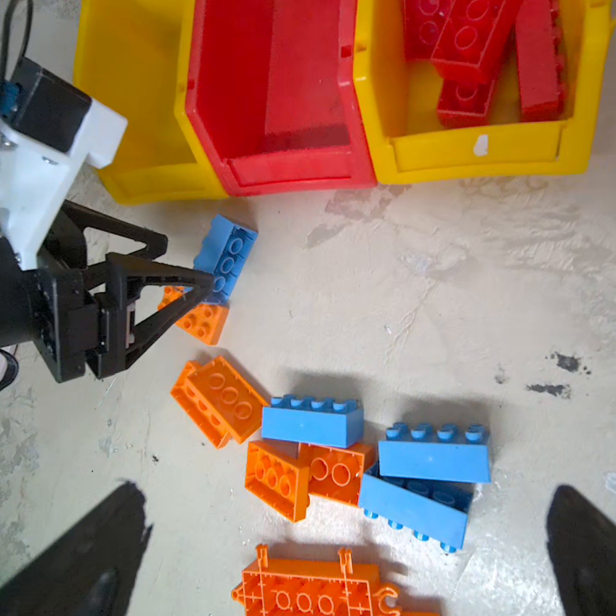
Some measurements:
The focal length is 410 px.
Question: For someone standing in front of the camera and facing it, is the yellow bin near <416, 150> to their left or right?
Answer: Left.

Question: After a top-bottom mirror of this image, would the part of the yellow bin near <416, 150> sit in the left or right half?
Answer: Right.

